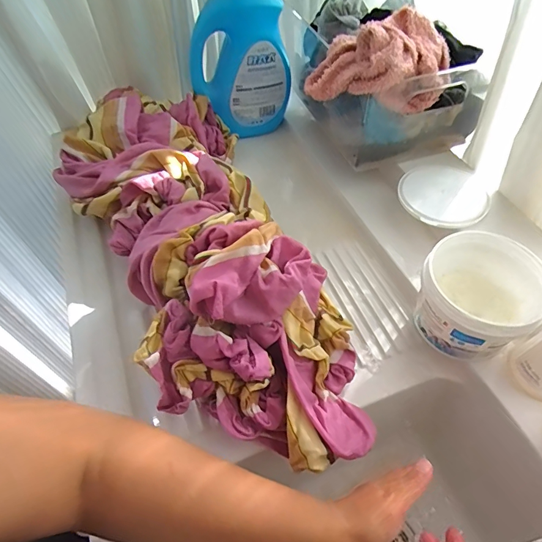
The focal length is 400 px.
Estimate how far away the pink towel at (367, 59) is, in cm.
52.3
